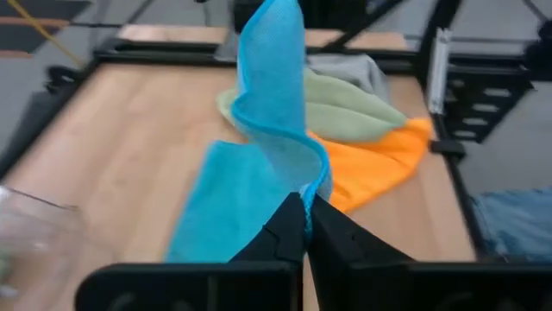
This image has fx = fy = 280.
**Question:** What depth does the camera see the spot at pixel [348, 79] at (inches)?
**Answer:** Somewhere near 19.3 inches.

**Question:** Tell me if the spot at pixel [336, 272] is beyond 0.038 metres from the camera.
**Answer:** yes

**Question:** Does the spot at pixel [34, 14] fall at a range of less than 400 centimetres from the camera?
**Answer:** yes

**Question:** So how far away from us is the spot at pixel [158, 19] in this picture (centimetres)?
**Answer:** Around 254.9 centimetres.

